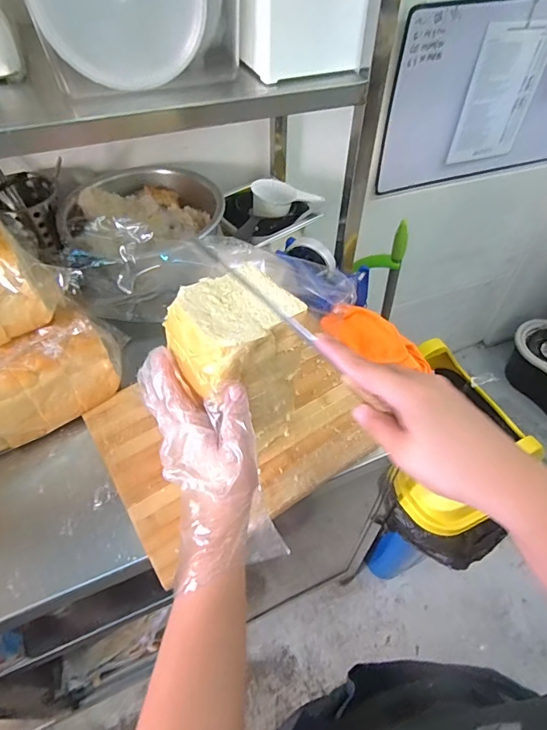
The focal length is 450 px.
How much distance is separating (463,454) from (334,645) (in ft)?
3.767

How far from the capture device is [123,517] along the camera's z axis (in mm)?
533

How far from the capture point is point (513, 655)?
1142 millimetres

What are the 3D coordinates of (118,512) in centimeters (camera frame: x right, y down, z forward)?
(-17.9, 17.1, 53.6)

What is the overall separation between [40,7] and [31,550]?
0.528m

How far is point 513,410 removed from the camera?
161.0 cm

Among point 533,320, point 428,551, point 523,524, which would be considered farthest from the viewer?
point 533,320

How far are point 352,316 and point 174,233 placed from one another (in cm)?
30.5

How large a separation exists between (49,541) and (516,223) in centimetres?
142.1

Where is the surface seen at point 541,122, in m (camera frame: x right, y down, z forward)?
(0.679, -0.612, 1.070)

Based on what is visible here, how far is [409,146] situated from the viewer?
987 millimetres

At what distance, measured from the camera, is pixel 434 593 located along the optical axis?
1.240 meters

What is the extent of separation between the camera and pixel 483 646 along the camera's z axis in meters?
1.172

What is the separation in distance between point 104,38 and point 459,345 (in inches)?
64.66

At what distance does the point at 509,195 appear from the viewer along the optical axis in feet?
4.040

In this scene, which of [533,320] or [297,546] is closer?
[297,546]

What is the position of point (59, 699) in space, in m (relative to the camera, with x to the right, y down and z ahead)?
(-0.460, 0.723, 1.015)

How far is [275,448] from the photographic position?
1.860 feet

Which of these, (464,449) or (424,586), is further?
(424,586)

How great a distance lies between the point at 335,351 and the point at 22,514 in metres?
0.429

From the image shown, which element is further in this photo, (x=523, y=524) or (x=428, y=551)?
(x=428, y=551)

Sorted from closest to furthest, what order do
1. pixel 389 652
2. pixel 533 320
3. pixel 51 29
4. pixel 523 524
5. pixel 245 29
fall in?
1. pixel 523 524
2. pixel 51 29
3. pixel 245 29
4. pixel 389 652
5. pixel 533 320

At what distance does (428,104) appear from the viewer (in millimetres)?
928
